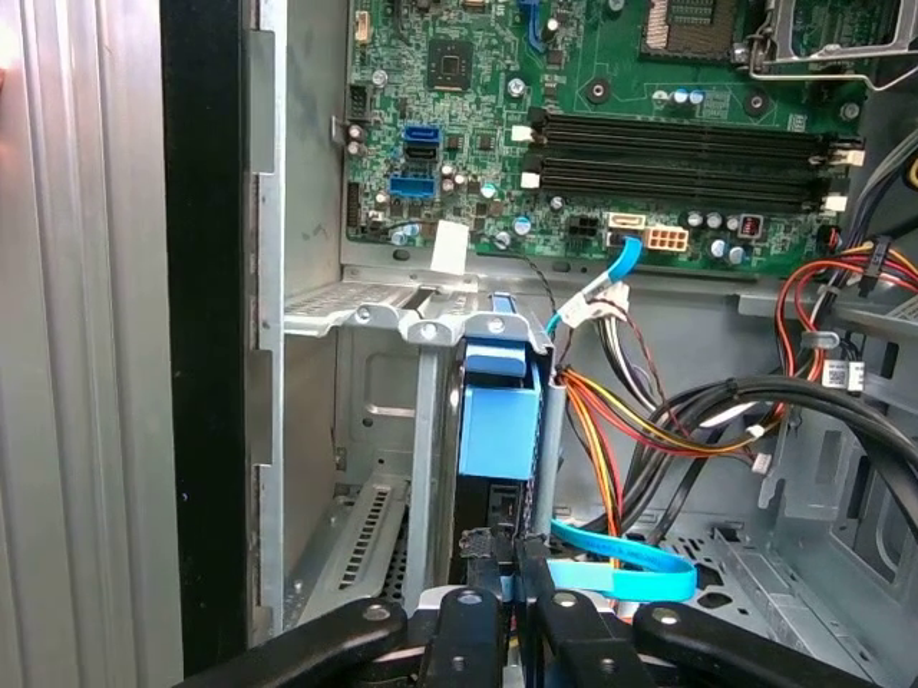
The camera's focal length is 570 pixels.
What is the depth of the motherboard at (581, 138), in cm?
26.9
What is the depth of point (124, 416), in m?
0.339
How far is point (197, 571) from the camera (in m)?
0.155
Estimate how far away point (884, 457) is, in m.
0.211
